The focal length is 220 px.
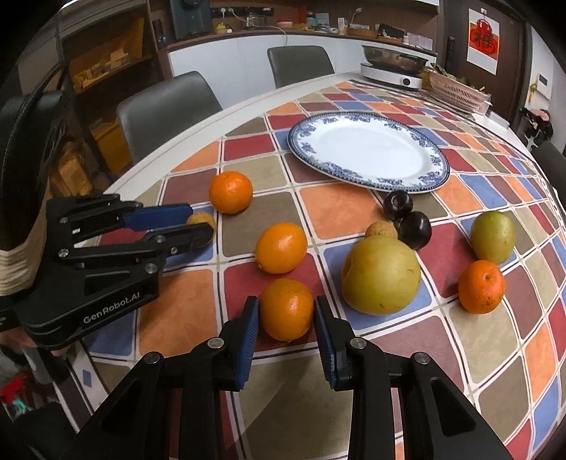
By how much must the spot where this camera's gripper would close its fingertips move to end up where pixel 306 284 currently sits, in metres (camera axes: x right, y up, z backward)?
(0.013, 0.008, -0.021)

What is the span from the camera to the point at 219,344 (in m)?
0.076

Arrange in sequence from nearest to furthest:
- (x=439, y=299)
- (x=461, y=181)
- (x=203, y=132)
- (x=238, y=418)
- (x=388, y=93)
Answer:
(x=238, y=418), (x=439, y=299), (x=461, y=181), (x=203, y=132), (x=388, y=93)

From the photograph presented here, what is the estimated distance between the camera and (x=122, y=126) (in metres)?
0.501

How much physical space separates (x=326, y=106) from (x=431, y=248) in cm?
36.4

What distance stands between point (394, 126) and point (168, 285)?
1.234 ft

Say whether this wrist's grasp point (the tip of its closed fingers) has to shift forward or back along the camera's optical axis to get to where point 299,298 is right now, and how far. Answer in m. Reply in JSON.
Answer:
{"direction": "back", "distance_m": 0.020}

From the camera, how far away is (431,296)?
0.133 m

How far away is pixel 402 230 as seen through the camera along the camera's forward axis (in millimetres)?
159

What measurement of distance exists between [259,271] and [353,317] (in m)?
0.074

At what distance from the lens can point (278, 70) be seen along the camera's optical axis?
26.29 inches

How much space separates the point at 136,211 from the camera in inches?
5.14

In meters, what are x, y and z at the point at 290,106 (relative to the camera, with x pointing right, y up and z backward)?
(0.009, 0.280, -0.384)

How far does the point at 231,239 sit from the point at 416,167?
232mm

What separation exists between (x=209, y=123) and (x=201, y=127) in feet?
0.065

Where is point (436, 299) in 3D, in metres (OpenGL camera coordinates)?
(0.112, -0.042, -0.131)

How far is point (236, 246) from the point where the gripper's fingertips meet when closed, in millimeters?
70

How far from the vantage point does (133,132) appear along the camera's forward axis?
0.536m

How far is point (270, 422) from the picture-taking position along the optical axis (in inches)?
3.74

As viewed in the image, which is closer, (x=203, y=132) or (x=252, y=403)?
(x=252, y=403)

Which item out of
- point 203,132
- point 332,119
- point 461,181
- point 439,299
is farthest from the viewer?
point 203,132

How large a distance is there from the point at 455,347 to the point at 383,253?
96 millimetres

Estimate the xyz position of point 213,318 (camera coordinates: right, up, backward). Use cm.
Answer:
(-5.0, -5.2, -13.8)

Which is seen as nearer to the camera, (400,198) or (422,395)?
(422,395)

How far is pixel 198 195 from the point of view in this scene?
0.221 m

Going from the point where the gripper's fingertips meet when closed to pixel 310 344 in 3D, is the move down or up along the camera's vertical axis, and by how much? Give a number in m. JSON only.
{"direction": "down", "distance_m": 0.026}

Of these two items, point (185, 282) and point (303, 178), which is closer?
point (185, 282)
